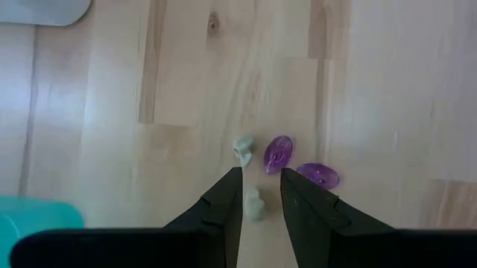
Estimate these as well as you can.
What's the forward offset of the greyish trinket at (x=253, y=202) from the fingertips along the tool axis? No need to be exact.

3 centimetres

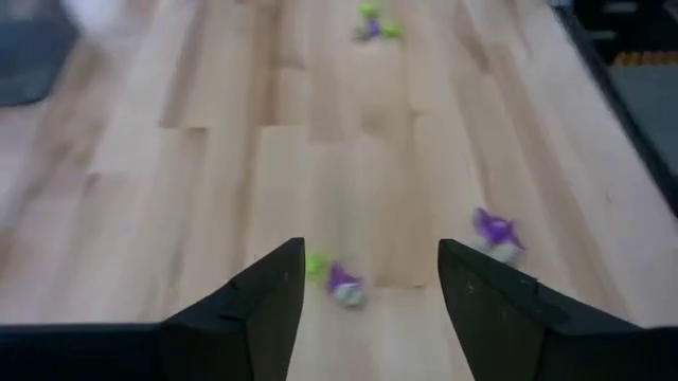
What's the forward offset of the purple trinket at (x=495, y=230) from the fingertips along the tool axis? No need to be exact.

12 centimetres

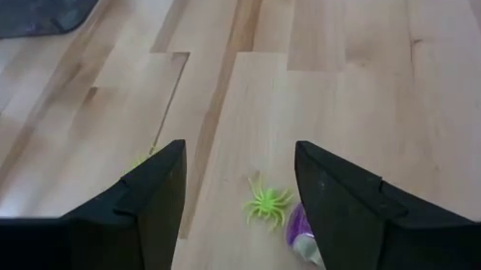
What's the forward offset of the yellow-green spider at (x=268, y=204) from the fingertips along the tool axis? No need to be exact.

5 centimetres

